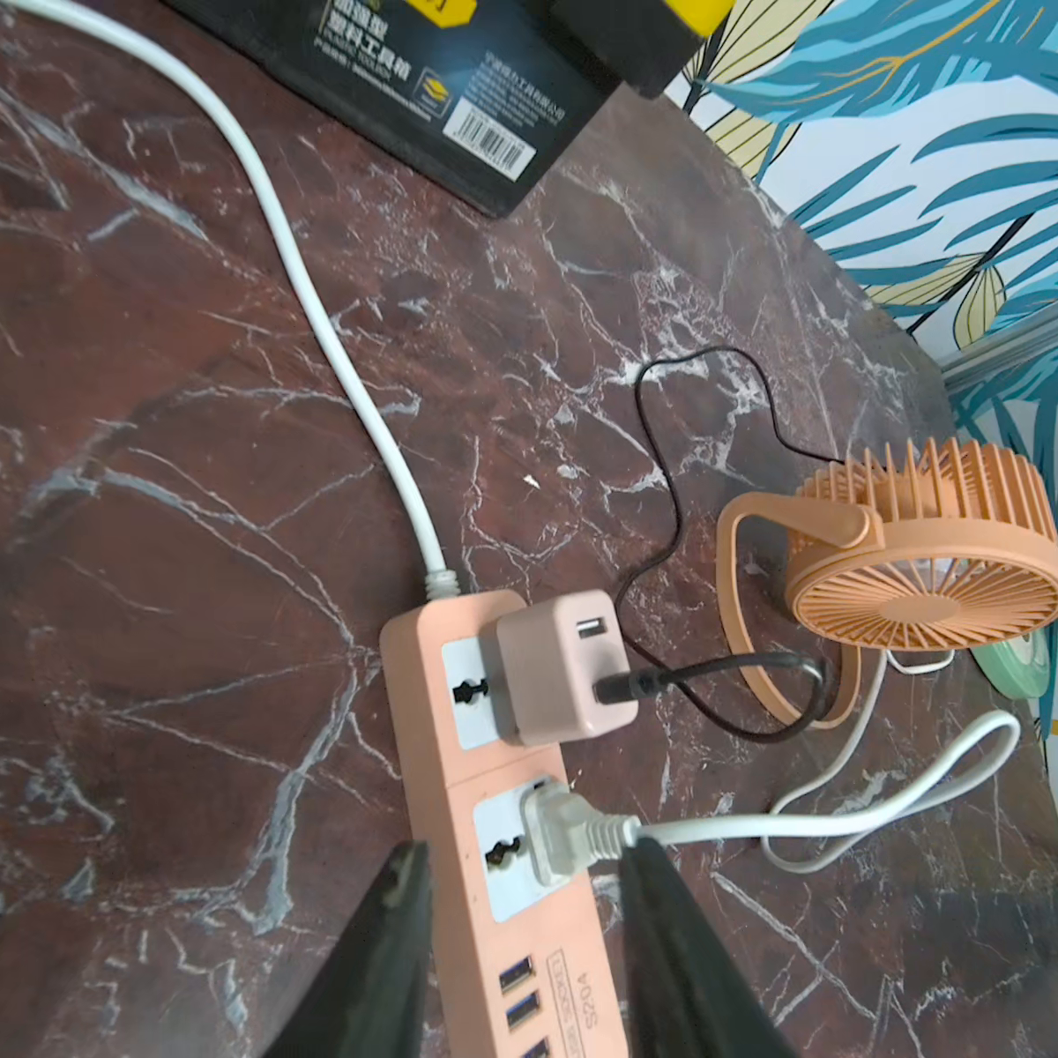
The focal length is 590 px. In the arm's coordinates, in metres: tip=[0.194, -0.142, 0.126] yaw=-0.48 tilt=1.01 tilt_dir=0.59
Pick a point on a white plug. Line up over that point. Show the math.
White plug: at (553, 829)
Where the gripper would land: (286, 821)
Error right in the picture ~ 0.074 m
Error up in the picture ~ -0.003 m
Picture right, in the arm's axes = (cos(yaw), sin(yaw)) = (cos(-0.48), sin(-0.48)) = (0.887, -0.462)
Picture up, in the arm's axes = (-sin(yaw), cos(yaw)) = (0.462, 0.887)
Move = error right * picture right + error up * picture up = 0.074 * (0.887, -0.462) + (-0.003) * (0.462, 0.887) = (0.064, -0.037) m
New position = tip + move = (0.194, -0.142) + (0.064, -0.037) = (0.258, -0.179) m
Length of the move = sqrt(0.064**2 + (-0.037)**2) = 0.074 m
Lined up before the move (within 0.02 m)? 0.074 >= 0.02, so no
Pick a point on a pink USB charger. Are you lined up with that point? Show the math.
Pink USB charger: at (560, 680)
Where the gripper would land: (286, 821)
Error right in the picture ~ 0.055 m
Error up in the picture ~ 0.038 m
Picture right, in the arm's axes = (cos(yaw), sin(yaw)) = (cos(-0.48), sin(-0.48)) = (0.887, -0.462)
Picture up, in the arm's axes = (-sin(yaw), cos(yaw)) = (0.462, 0.887)
Move = error right * picture right + error up * picture up = 0.055 * (0.887, -0.462) + 0.038 * (0.462, 0.887) = (0.066, 0.008) m
New position = tip + move = (0.194, -0.142) + (0.066, 0.008) = (0.260, -0.134) m
Length of the move = sqrt(0.066**2 + 0.008**2) = 0.066 m
Lined up (within 0.02 m)? 0.066 >= 0.02, so no
